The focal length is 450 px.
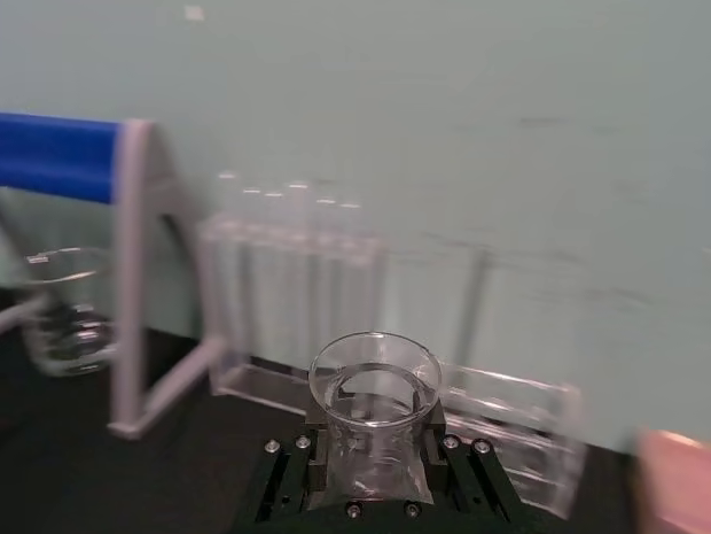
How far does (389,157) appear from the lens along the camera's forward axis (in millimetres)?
392

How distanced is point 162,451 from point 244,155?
0.930 feet

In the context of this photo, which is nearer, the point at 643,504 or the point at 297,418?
the point at 643,504

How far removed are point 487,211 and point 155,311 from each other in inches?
16.76

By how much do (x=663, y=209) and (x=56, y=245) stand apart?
681 mm

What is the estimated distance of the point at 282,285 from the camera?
1.585 feet

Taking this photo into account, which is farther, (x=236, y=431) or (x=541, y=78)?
(x=236, y=431)

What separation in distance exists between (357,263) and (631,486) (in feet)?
1.00

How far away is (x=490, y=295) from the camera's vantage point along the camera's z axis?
409 mm

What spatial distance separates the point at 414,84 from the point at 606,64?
0.449 ft

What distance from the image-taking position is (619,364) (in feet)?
1.29

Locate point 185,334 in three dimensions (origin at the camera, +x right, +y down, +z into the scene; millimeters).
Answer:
(-215, 86, 568)

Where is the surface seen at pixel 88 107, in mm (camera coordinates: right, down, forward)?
(-289, -173, 483)

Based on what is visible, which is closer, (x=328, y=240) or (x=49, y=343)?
(x=328, y=240)

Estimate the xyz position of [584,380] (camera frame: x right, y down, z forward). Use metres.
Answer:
(0.207, 0.103, 0.409)

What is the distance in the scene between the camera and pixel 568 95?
328 millimetres

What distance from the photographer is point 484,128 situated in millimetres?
356

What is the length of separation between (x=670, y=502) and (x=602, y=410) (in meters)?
0.10

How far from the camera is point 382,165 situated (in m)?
0.40

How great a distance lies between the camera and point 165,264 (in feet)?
1.75

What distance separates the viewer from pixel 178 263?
1.728ft
